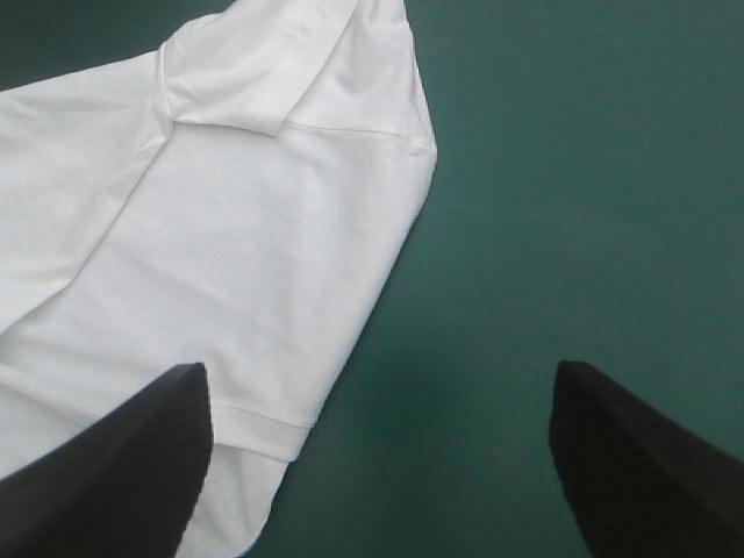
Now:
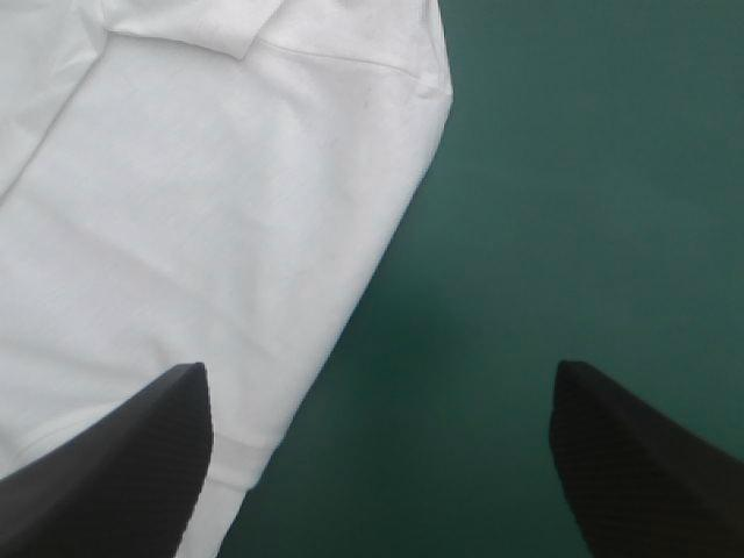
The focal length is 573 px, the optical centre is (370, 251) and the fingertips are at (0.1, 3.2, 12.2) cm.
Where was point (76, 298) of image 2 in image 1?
[151, 322]
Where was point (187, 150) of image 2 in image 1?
[235, 206]
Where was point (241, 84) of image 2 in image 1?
[275, 154]
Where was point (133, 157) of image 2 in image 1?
[194, 213]
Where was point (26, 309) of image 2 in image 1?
[113, 332]
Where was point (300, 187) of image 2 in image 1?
[322, 227]
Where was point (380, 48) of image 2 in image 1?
[379, 121]
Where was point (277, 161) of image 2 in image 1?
[304, 209]
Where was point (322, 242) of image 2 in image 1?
[341, 267]
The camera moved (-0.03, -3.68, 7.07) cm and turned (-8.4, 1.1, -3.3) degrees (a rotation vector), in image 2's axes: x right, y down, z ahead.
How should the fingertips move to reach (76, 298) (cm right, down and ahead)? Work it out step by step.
Match in image 1: (151, 322)
Lens distortion: small
Without the rotation = (151, 322) rotated by (8.4, -1.1, 3.3) degrees = (138, 225)
Shift in y = 225 - 298 = -73 px
Pixels from centre = 225 - 251 = -26 px
Depth = (focal length * move down - pixels from centre * move ahead) / shift = (573 * (-3.68) - (-26) * 7.07) / (-73) = (-2108.64 - (-183.82)) / (-73) = -1924.82 / (-73) = 26.4 cm
Right of the camera ~ -13.4 cm
Down from the camera ~ 2.1 cm
Offset = (right, down, depth) - fingertips = (-13.4, 2.1, 26.4) - (0.1, 3.2, 12.2) = (-13.5, -1.1, 14.2) cm
Between the fingers? no
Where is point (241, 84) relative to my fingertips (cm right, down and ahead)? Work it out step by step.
Match in image 1: (275, 154)
Lens distortion: small
Without the rotation = (275, 154) rotated by (8.4, -1.1, 3.3) degrees = (268, 58)
Shift in x = 268 - 241 = 27 px
Pixels from centre = 268 - 370 = -102 px
Depth = (focal length * move right - pixels from centre * move ahead) / shift = (573 * (-0.03) - (-102) * 7.07) / 27 = (-17.19 - (-721.14)) / 27 = 703.95 / 27 = 26.1 cm
Right of the camera = (x - centre x) * depth / focal length = (241 - 370) * 26.1 / 573 = -5.9 cm
Down from the camera = (y - centre y) * depth / focal length = (84 - 251) * 26.1 / 573 = -7.6 cm
Offset = (right, down, depth) - fingertips = (-5.9, -7.6, 26.1) - (0.1, 3.2, 12.2) = (-6.0, -10.8, 13.9) cm
Between the fingers? no
